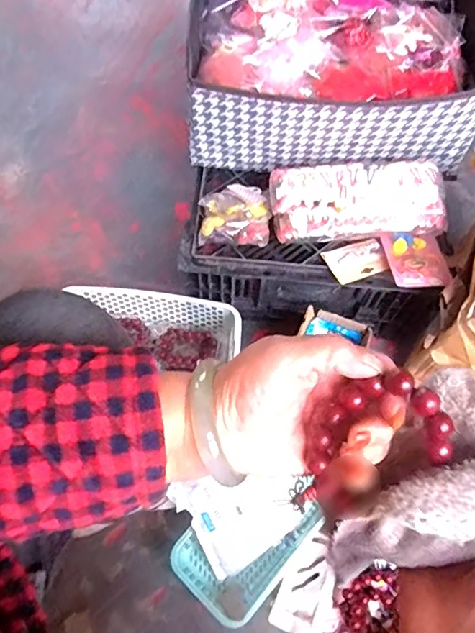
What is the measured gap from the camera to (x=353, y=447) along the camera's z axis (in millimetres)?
273

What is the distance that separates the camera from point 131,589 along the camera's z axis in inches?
27.69

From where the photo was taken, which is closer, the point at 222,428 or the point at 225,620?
the point at 222,428

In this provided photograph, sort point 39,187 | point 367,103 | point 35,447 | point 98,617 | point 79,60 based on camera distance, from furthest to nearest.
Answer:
point 79,60 > point 39,187 > point 98,617 > point 367,103 > point 35,447

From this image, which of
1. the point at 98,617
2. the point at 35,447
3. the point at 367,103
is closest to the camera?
the point at 35,447

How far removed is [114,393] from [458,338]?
48.3cm

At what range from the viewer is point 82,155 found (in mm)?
1056

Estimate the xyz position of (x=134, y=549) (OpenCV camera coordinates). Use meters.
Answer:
(-0.145, 0.330, 0.726)

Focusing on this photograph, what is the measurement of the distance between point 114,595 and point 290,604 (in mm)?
238

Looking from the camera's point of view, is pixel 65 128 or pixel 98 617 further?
pixel 65 128

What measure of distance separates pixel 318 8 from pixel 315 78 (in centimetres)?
14.6

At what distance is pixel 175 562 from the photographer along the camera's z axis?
0.70m

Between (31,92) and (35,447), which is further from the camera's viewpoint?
(31,92)

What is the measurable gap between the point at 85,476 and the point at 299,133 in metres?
0.54

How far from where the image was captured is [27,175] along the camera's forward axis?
39.96 inches

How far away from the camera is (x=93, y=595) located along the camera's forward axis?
694 mm

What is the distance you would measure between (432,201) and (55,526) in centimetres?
59.4

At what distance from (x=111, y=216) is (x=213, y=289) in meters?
0.32

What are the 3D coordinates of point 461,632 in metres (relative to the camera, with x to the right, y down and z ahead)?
(0.109, 0.154, 0.251)

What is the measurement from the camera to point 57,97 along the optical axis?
1.10m

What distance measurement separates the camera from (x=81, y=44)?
118.4 cm

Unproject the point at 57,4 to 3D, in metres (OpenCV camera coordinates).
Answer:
(-0.447, -0.776, 1.245)

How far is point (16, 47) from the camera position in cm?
112.8
